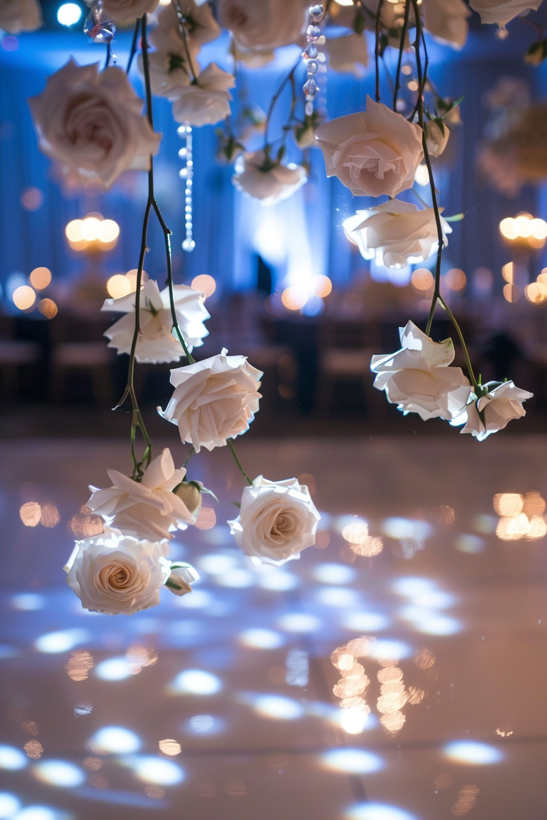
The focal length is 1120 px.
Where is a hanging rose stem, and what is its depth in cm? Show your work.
Location: (137, 297)
Opposite edges: (134, 477), (143, 14)
Size in the image = √((143 - 134)² + (477 - 14)²) = 463 px
Real size ≈ 38.2 cm
Distance from the camera = focal length × real size / size in the image = 1120 × 38.2 / 463 = 92.4 cm
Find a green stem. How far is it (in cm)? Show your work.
Location: (461, 341)
Opposite edges: (441, 296), (477, 386)
Size in the image = √((477 - 441)² + (386 - 296)²) = 97 px
Real size ≈ 8.3 cm
Distance from the camera = focal length × real size / size in the image = 1120 × 8.3 / 97 = 95.8 cm
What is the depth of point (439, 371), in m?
0.91
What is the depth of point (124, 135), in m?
0.79
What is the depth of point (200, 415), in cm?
90.0
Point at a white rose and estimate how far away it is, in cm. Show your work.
Location: (93, 123)
Opposite edges: (48, 80), (147, 169)
Size in the image = √((147 - 48)² + (169 - 80)²) = 133 px
Real size ≈ 9.4 cm
Distance from the camera = focal length × real size / size in the image = 1120 × 9.4 / 133 = 79.2 cm
